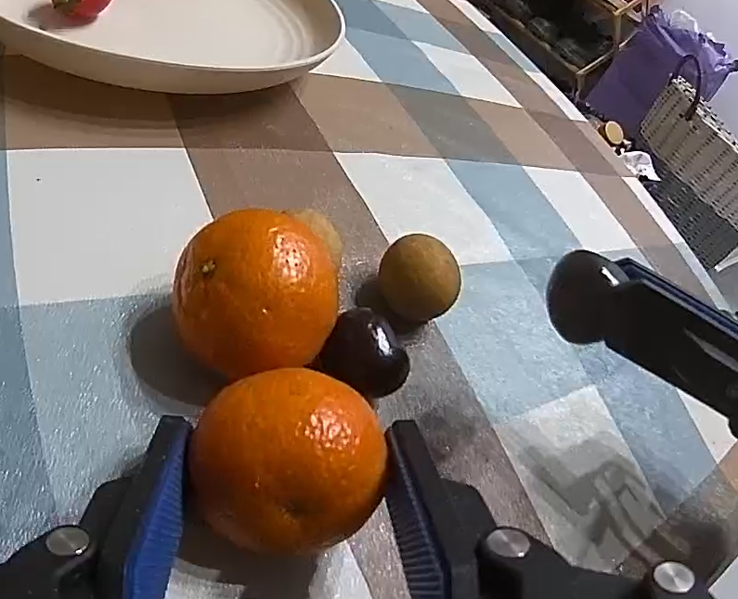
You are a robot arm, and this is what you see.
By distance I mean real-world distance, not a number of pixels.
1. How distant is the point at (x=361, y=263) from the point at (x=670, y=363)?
0.111 meters.
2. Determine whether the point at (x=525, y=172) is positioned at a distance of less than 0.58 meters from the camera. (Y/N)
Y.
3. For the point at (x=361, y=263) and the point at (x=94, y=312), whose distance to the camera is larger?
The point at (x=361, y=263).
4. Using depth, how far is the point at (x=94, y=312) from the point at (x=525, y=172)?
0.254 meters.
